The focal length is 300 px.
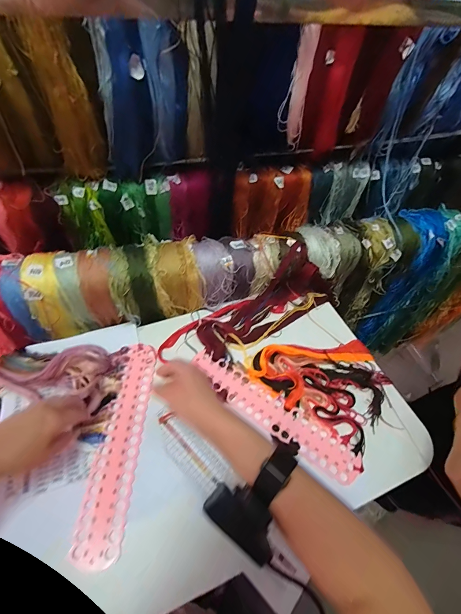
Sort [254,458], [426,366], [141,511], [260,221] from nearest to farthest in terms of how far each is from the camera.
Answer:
[254,458] → [141,511] → [260,221] → [426,366]

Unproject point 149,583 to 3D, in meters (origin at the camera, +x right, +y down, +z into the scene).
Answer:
(-0.092, 0.313, 0.341)

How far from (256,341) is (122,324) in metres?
0.249

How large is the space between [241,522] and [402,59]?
717 millimetres

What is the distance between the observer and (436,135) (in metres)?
0.641

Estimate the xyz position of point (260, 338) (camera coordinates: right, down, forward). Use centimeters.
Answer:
(5.4, 5.8, 54.8)

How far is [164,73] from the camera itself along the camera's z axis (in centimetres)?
45.6

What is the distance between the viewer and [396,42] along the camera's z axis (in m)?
0.492

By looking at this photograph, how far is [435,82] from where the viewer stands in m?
0.567

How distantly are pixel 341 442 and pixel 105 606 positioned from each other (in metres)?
0.346

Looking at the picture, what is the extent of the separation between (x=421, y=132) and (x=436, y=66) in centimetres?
11.6

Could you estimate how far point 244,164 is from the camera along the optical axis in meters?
0.636

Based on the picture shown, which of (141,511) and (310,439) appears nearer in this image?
(141,511)

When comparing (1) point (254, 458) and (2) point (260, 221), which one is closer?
(1) point (254, 458)

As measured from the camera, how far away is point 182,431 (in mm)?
446

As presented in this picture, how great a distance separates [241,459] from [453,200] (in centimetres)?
85.8

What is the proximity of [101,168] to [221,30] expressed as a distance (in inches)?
12.12

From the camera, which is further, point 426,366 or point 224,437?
point 426,366

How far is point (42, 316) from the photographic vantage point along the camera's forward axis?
504 mm

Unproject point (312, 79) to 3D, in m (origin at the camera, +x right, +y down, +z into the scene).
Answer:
(0.139, -0.385, 0.509)

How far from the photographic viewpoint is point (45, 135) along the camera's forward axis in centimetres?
50.0

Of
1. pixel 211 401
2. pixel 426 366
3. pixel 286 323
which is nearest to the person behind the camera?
pixel 211 401

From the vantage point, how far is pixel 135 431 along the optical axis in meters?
0.442
